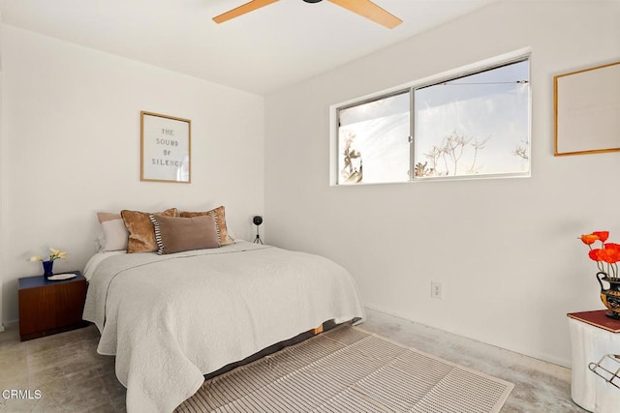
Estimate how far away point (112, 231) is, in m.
2.857
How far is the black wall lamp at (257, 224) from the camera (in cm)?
424.2
